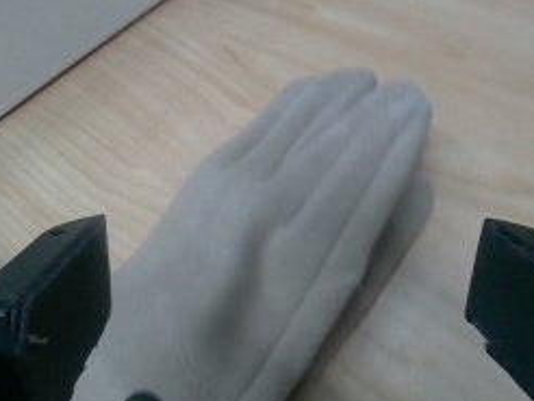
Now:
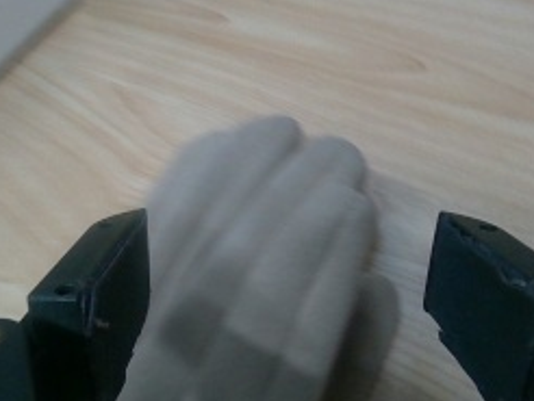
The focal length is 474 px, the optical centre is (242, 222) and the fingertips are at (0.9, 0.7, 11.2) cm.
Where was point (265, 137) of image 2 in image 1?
[349, 81]
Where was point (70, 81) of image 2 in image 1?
[187, 38]
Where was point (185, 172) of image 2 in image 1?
[282, 106]
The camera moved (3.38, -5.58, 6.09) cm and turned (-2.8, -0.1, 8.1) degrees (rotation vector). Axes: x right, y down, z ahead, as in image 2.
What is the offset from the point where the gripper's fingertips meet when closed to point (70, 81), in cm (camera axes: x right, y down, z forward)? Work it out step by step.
Match in image 1: (187, 38)
Lens distortion: small
Without the rotation = (187, 38) rotated by (2.8, 0.1, -8.1) degrees = (159, 21)
Shift in x = 159 - 70 = 89 px
Pixels from centre = 159 - 242 = -83 px
Depth = (focal length · move right - pixels from centre · move ahead) / shift = (474 · 3.38 - (-83) · 6.09) / 89 = (1602.12 - (-505.47)) / 89 = 2107.59 / 89 = 23.7 cm
Right of the camera = (x - centre x) · depth / focal length = (70 - 242) · 23.7 / 474 = -8.6 cm
Down from the camera = (y - centre y) · depth / focal length = (81 - 222) · 23.7 / 474 = -7.0 cm
From the fingertips = (right, down, depth) - fingertips = (-8.6, -7.0, 23.7) - (0.9, 0.7, 11.2) = (-9.5, -7.7, 12.5) cm
Between the fingers? no
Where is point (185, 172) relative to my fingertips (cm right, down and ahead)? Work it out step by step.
Match in image 1: (282, 106)
Lens distortion: small
Without the rotation = (282, 106) rotated by (2.8, 0.1, -8.1) degrees = (265, 77)
Shift in y = 77 - 172 = -95 px
Pixels from centre = 77 - 222 = -145 px
Depth = (focal length · move down - pixels from centre · move ahead) / shift = (474 · (-5.58) - (-145) · 6.09) / (-95) = (-2644.92 - (-883.05)) / (-95) = -1761.87 / (-95) = 18.5 cm
Right of the camera = (x - centre x) · depth / focal length = (185 - 242) · 18.5 / 474 = -2.2 cm
Down from the camera = (y - centre y) · depth / focal length = (172 - 222) · 18.5 / 474 = -2.0 cm
From the fingertips = (right, down, depth) - fingertips = (-2.2, -2.0, 18.5) - (0.9, 0.7, 11.2) = (-3.1, -2.7, 7.3) cm
Between the fingers? no
